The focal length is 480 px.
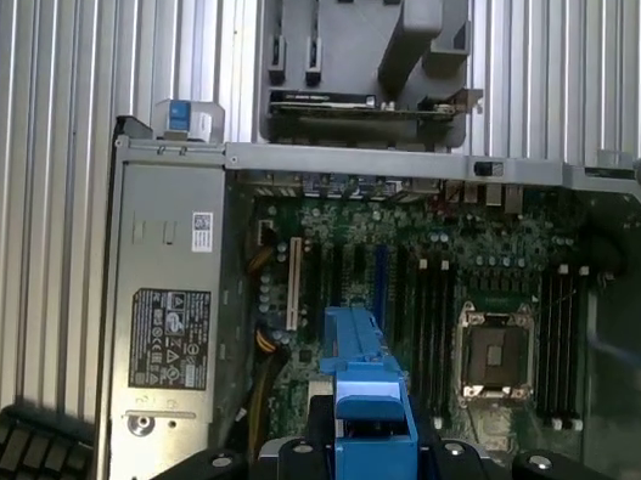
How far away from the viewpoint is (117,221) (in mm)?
308

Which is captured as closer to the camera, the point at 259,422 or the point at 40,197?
the point at 259,422

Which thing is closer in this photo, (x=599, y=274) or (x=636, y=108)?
(x=599, y=274)

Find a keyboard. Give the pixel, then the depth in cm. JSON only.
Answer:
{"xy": [32, 463], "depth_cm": 44.3}

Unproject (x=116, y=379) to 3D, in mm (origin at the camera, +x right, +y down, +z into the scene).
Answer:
(-131, 90, 311)

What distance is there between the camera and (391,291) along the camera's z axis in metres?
0.461

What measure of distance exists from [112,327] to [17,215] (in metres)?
0.245

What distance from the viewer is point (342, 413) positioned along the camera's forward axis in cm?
11.1

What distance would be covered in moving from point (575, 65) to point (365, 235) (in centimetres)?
28.4

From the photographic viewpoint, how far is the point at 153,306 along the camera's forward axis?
311mm

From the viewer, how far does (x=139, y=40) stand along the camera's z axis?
0.474m

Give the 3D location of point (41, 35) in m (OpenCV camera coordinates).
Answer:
(-0.279, -0.205, 0.473)

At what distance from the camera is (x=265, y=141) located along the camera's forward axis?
1.564 feet

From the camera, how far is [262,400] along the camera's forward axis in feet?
1.254

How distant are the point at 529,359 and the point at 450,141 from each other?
228 mm

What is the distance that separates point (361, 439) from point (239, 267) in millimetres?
280

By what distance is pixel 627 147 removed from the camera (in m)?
0.484

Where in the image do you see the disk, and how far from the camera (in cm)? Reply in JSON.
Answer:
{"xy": [369, 395], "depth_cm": 11.3}

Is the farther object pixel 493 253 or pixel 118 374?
pixel 493 253
